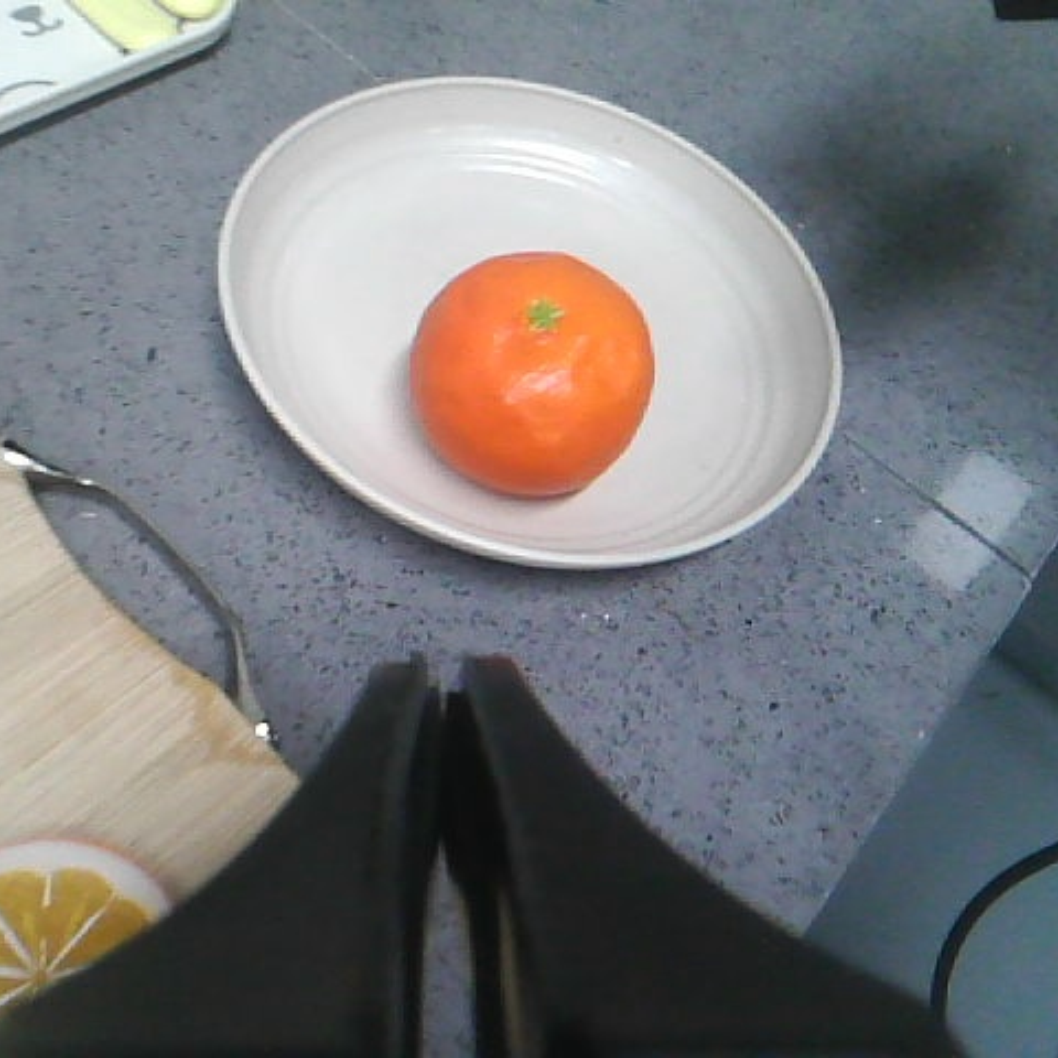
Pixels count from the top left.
- What would you say the width of the plate at [408, 181] is in cm?
- 19.7 centimetres
